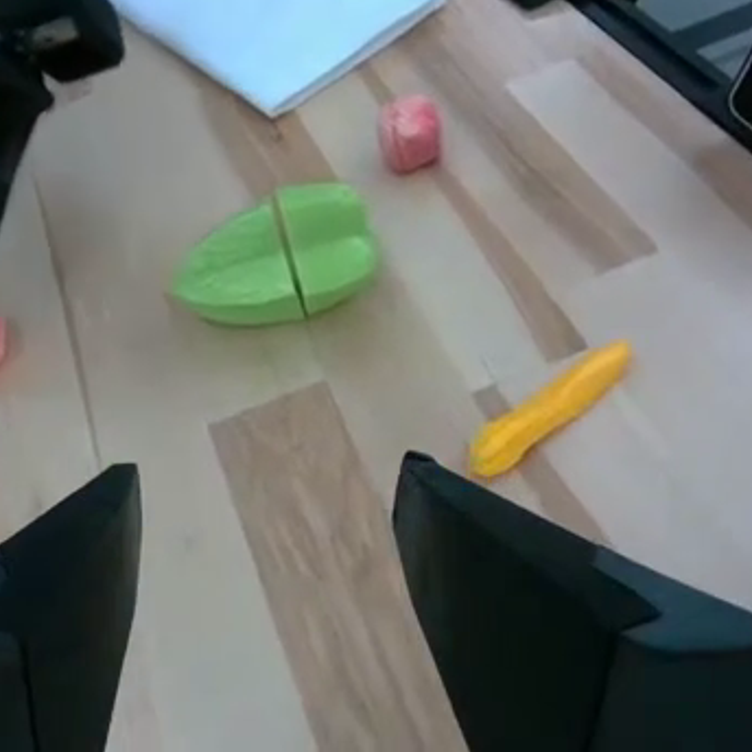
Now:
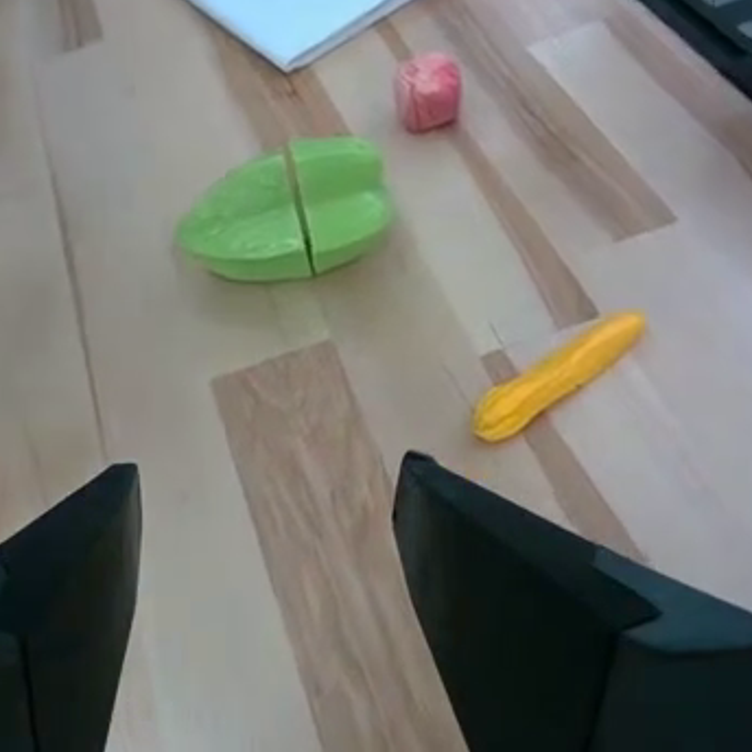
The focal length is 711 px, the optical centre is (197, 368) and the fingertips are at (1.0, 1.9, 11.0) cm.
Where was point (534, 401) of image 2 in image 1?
[527, 435]
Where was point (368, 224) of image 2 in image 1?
[356, 267]
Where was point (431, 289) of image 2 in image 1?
[421, 328]
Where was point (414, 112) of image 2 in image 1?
[397, 154]
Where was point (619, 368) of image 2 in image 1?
[609, 398]
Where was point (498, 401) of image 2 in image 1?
[492, 436]
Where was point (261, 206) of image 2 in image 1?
[252, 254]
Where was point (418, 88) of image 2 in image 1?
[400, 131]
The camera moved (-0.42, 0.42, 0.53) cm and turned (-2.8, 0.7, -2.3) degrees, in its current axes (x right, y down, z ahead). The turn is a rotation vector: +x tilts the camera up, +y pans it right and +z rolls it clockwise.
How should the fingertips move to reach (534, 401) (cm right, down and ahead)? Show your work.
Same point in image 1: (527, 435)
Lens distortion: small
With the camera's turn undone = (527, 435) rotated by (2.8, -0.7, 2.3) degrees = (513, 413)
Parallax in x = 513 − 534 = -21 px
Pixels from centre = 513 − 197 = 316 px
Depth = (focal length × move right − pixels from centre × move ahead) ÷ parallax = (711 × (-0.42) − 316 × 0.53) ÷ (-21) = (-298.62 − 167.48) ÷ (-21) = -466.1 ÷ (-21) = 22.2 cm
Right of the camera = (x − centre x) × depth ÷ focal length = (534 − 197) × 22.2 ÷ 711 = 10.5 cm
Down from the camera = (y − centre y) × depth ÷ focal length = (401 − 368) × 22.2 ÷ 711 = 1.0 cm
Offset = (right, down, depth) − fingertips = (10.5, 1.0, 22.2) − (1.0, 1.9, 11.0) = (9.5, -0.9, 11.2) cm
Is that point where the fingertips would close? no
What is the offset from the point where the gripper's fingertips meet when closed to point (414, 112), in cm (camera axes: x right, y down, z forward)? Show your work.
Same point in image 1: (397, 154)
Lens distortion: small
With the camera's turn undone = (397, 154) rotated by (2.8, -0.7, 2.3) degrees = (400, 125)
Parallax in x = 400 − 414 = -14 px
Pixels from centre = 400 − 197 = 203 px
Depth = (focal length × move right − pixels from centre × move ahead) ÷ parallax = (711 × (-0.42) − 203 × 0.53) ÷ (-14) = (-298.62 − 107.59) ÷ (-14) = -406.21 ÷ (-14) = 29.0 cm
Right of the camera = (x − centre x) × depth ÷ focal length = (414 − 197) × 29.0 ÷ 711 = 8.9 cm
Down from the camera = (y − centre y) × depth ÷ focal length = (112 − 368) × 29.0 ÷ 711 = -10.4 cm
Offset = (right, down, depth) − fingertips = (8.9, -10.4, 29.0) − (1.0, 1.9, 11.0) = (7.9, -12.3, 18.0) cm
Is that point where the fingertips would close? no
